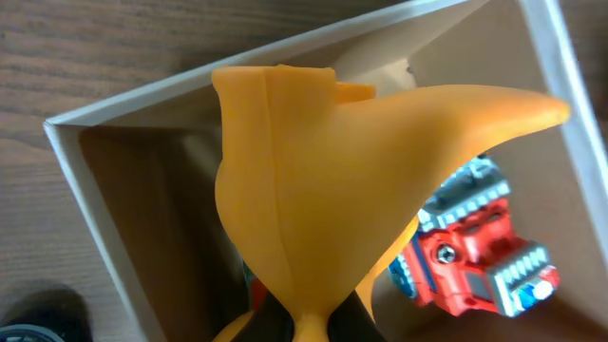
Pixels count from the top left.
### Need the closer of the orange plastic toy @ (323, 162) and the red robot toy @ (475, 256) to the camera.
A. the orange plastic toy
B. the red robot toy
A. the orange plastic toy

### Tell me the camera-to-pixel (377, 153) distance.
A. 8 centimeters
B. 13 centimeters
A. 8 centimeters

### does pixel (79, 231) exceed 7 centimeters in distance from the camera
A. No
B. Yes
B. Yes

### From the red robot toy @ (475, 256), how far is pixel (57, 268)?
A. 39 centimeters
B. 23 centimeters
B. 23 centimeters

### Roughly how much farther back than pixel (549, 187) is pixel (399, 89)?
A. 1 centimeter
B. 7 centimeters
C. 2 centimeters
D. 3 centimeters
B. 7 centimeters

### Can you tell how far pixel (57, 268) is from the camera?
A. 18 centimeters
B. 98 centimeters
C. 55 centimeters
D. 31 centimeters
A. 18 centimeters

